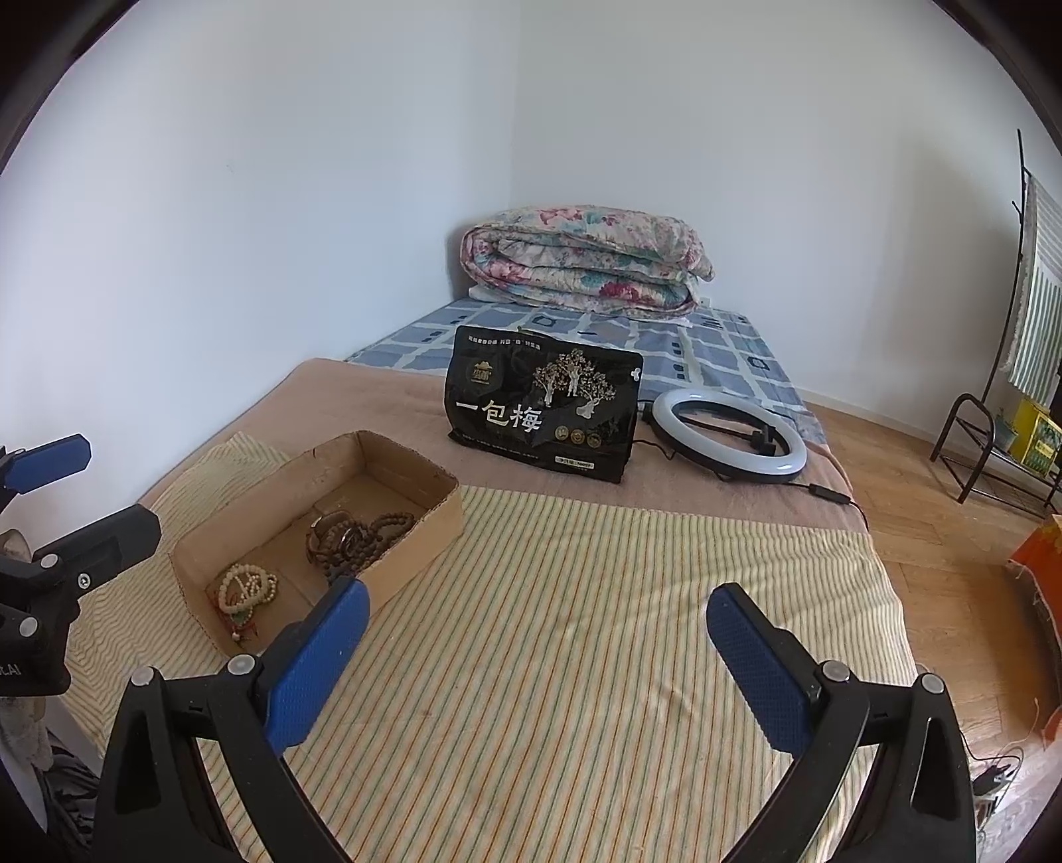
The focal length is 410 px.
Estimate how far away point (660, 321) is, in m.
1.13
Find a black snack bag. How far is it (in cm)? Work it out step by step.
Location: (547, 403)
Endpoints: (529, 462), (553, 338)
Span in the image = √((553 - 529)² + (462 - 338)²) = 126 px
True span ≈ 15.1 cm
Distance from the camera = focal length × true span / span in the image = 410 × 15.1 / 126 = 49.1 cm
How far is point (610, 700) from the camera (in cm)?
26.2
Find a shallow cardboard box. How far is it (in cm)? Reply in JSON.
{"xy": [363, 474], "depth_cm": 45.1}
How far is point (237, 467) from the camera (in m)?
0.45
